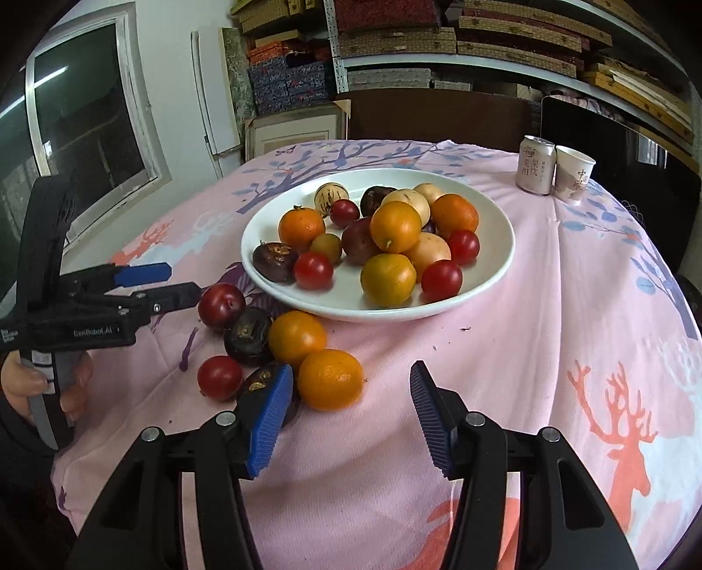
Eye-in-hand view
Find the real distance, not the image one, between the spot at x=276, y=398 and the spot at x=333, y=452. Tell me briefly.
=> 6.0 centimetres or so.
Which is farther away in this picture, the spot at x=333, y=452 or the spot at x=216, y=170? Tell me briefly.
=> The spot at x=216, y=170 is the farther one.
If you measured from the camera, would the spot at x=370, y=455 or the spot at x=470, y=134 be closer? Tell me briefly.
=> Pretty sure it's the spot at x=370, y=455.
